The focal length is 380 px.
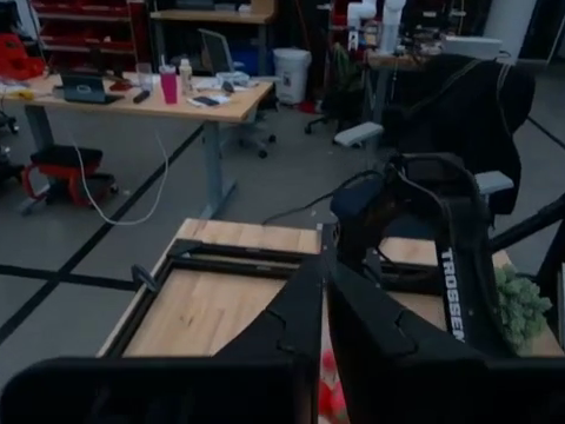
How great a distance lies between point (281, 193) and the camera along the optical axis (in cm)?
294.9

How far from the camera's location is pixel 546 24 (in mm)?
5475

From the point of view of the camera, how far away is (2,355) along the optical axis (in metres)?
1.63

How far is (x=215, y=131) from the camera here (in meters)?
2.37

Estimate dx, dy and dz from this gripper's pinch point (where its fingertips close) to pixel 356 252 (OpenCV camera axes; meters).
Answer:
(0.125, 0.055, 0.596)

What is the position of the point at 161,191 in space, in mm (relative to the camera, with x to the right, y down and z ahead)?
(-918, -156, 2919)

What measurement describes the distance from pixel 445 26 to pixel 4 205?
144.15 inches

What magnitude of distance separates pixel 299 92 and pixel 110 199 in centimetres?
275.8

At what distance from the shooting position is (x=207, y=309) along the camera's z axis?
0.71m

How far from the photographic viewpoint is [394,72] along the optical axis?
222.6 cm

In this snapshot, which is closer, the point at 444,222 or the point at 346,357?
the point at 346,357

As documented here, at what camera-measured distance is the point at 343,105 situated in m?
3.73

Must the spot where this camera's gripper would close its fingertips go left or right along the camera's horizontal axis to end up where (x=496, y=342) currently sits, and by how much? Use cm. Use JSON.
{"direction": "right", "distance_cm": 18.6}

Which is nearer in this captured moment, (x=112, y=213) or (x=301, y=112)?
(x=112, y=213)

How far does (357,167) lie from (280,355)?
3434 millimetres

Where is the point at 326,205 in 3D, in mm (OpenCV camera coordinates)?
(326, -47, 2811)

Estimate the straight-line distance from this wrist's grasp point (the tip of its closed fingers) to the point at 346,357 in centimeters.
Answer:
2.8

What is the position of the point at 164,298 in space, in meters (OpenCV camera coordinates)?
(-0.226, 0.166, 0.731)

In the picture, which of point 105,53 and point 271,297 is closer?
point 271,297

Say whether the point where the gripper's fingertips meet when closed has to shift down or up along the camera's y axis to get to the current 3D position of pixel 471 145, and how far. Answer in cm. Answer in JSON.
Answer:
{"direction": "up", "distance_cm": 29.6}

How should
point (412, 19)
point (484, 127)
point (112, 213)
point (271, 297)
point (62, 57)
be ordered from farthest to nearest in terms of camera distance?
point (62, 57) → point (412, 19) → point (112, 213) → point (484, 127) → point (271, 297)

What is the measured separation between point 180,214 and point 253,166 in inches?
36.42

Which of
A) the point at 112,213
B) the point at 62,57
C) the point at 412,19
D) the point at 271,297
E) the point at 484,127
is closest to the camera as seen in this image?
the point at 271,297

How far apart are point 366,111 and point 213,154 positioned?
1.18m

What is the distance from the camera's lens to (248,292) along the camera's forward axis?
2.454 ft

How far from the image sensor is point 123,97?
2176 millimetres

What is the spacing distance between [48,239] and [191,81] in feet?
4.36
